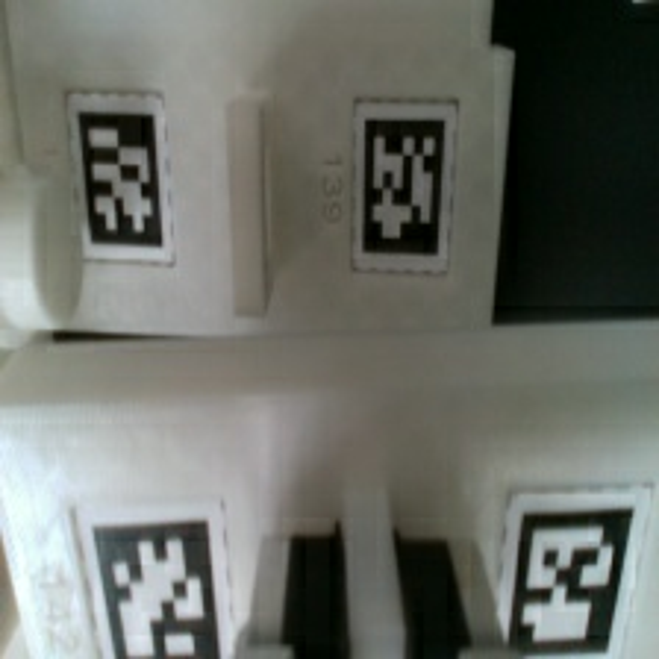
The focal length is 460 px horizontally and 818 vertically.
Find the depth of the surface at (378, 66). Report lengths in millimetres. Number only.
114
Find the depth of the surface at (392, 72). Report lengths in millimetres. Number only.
114
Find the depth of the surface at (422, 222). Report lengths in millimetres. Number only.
120
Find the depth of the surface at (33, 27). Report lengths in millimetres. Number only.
116
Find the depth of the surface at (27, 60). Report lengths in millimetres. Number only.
117
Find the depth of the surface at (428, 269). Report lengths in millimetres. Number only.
123
